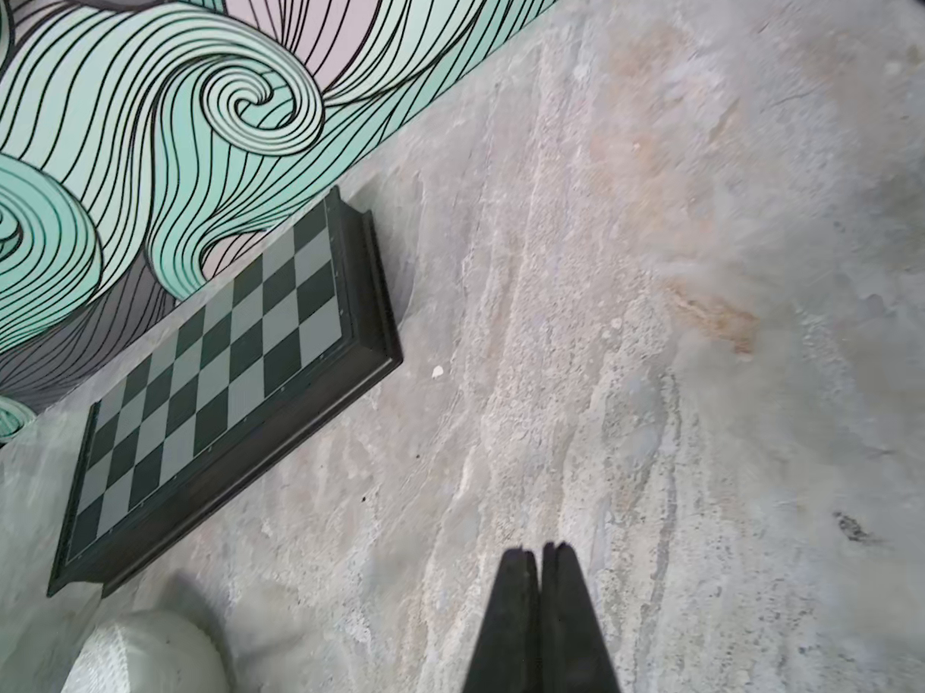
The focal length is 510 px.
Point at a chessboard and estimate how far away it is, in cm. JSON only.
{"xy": [287, 342], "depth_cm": 35.6}
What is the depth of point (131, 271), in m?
0.59
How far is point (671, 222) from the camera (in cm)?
27.2
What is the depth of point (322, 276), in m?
0.37
